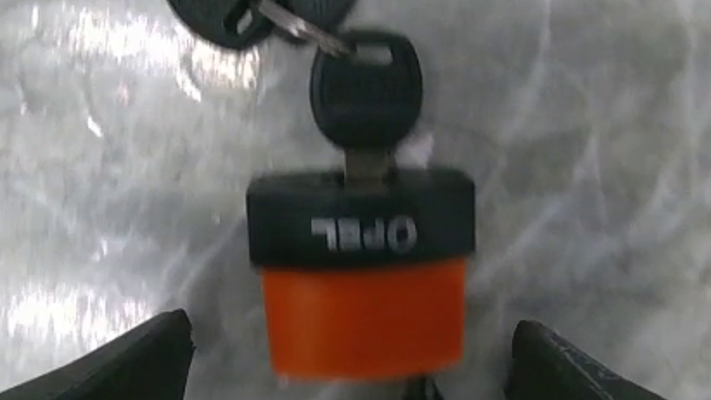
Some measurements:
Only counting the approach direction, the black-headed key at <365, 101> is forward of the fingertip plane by 27 mm.
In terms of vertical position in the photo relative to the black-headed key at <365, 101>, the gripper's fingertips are further down.
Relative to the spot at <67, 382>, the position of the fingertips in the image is higher.
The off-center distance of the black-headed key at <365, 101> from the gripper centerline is 3 mm right.
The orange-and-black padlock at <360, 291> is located 17 mm from the end effector's fingertips.
